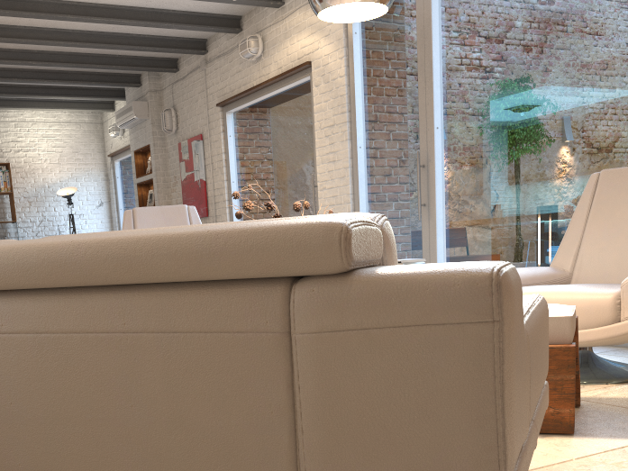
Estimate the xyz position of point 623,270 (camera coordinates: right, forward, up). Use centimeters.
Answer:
(154, 403, -18)

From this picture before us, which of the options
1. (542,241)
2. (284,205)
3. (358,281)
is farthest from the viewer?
(284,205)

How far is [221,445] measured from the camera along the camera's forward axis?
142cm

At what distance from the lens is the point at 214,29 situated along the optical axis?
848cm

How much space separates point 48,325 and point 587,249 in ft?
10.7

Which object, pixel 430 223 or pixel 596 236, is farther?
pixel 430 223

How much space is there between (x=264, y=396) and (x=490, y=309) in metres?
0.43

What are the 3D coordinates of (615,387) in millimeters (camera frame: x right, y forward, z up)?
(1325, 3451, -665)

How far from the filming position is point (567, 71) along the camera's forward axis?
5109 millimetres

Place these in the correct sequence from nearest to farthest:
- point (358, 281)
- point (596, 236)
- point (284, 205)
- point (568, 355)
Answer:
point (358, 281) < point (568, 355) < point (596, 236) < point (284, 205)

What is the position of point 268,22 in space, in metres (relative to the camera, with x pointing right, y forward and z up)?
(-0.45, 8.13, 2.01)

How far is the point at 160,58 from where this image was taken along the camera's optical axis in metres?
10.0

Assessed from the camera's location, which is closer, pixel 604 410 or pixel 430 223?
pixel 604 410

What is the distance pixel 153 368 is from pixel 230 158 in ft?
25.6

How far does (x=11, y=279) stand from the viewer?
1.56 metres

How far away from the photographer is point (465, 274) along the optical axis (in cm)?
128

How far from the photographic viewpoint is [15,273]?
1.55 m

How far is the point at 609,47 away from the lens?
485 cm

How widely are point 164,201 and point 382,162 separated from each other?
4.67m

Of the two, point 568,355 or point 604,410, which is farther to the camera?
point 604,410

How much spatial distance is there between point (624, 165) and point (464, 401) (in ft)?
12.6

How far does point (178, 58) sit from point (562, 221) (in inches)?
248

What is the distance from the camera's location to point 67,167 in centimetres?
1277
